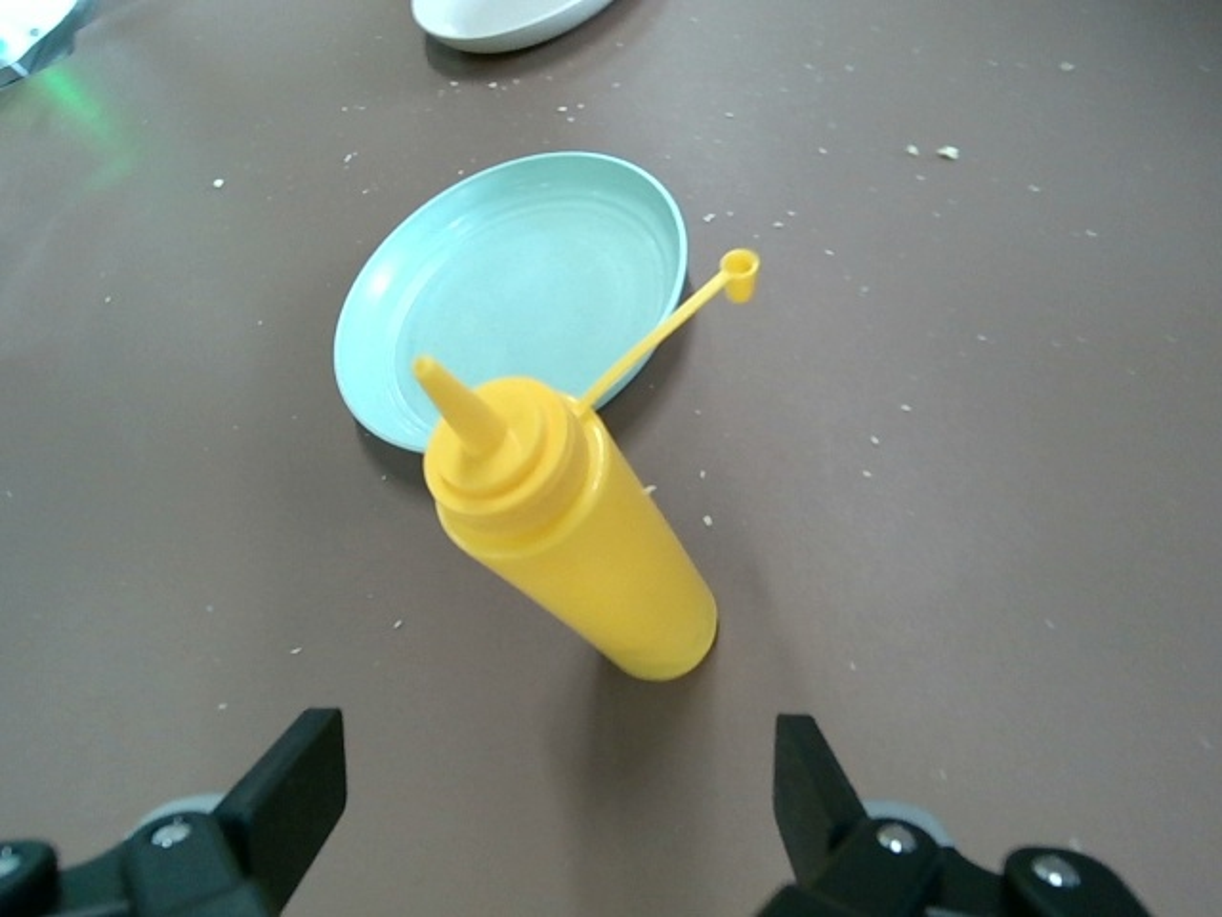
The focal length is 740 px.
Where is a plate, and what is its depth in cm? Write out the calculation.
Location: (541, 266)
Edges: (334, 352), (683, 228)
Apparent span = √((683 - 334)² + (352 - 228)²) = 370 px
Physical span ≈ 19.9 cm
Depth = focal length · physical span / apparent span = 740 · 19.9 / 370 = 39.8 cm
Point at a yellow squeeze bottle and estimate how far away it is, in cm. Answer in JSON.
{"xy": [541, 497], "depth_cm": 16.7}
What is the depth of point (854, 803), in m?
0.115
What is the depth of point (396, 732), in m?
0.311
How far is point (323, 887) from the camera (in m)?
0.289
